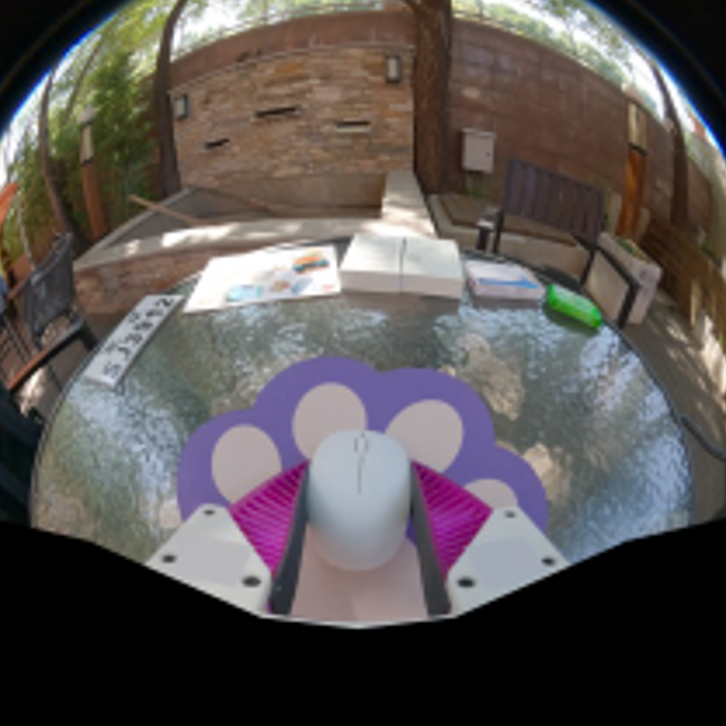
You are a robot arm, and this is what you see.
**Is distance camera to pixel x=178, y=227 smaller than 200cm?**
No.

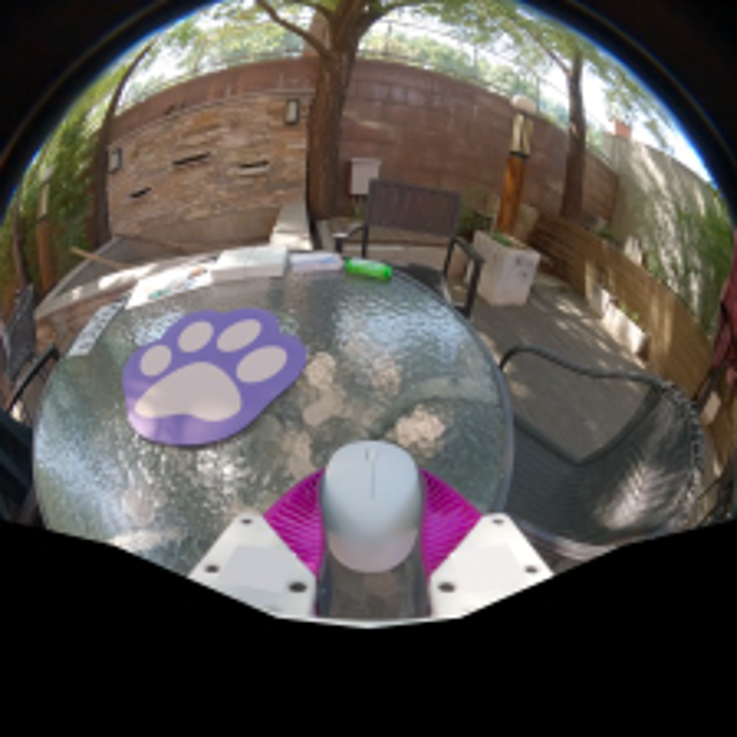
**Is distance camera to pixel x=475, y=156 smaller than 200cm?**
No.

